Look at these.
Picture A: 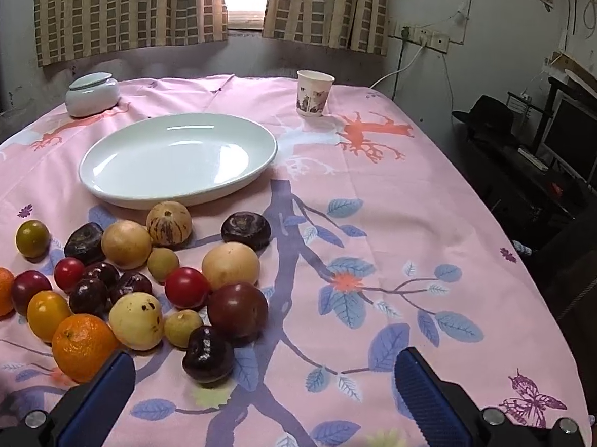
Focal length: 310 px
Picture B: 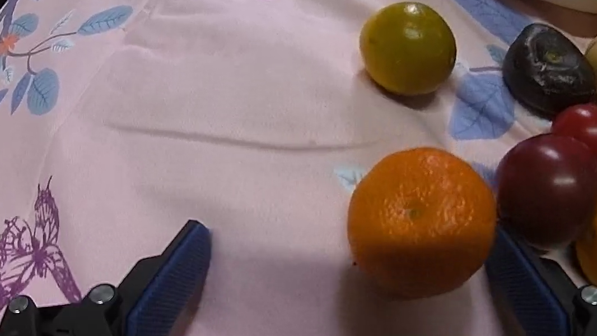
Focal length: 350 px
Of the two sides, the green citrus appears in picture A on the left.
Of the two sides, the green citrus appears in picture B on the right.
